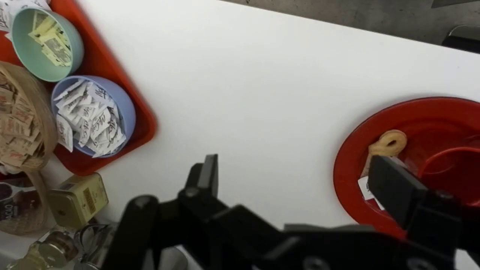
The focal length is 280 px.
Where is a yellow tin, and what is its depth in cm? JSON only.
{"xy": [84, 200], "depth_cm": 62.3}
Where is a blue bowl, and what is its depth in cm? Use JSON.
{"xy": [125, 109], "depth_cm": 50.6}
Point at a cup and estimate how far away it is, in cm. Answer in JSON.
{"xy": [446, 173], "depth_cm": 42.7}
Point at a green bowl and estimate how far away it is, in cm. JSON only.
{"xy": [77, 45], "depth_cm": 49.6}
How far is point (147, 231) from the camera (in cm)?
9.3
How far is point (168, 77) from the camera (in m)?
0.50
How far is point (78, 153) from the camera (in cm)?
63.5
